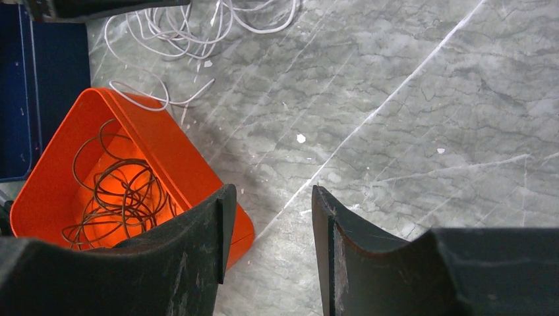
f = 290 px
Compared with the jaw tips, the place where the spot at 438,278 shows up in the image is lower.
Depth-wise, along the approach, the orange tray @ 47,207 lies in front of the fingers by 6.9 centimeters.
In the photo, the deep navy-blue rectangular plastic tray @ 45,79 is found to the left of the gripper.
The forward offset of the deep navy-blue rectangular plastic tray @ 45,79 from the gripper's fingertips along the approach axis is 15.3 centimeters.
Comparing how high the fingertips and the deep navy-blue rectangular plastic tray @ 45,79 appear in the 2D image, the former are lower.
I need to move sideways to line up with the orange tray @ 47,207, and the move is 24.6 centimeters to the left.
